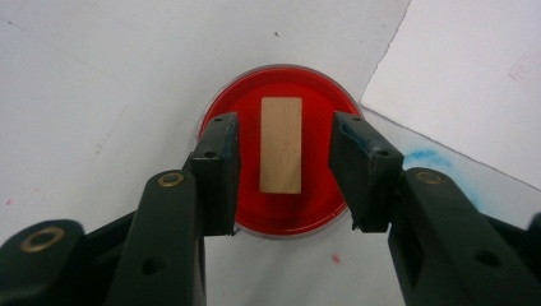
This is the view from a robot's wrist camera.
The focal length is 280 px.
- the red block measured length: No red block visible
- the small wooden block width: 0.014 m
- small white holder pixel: Not visible
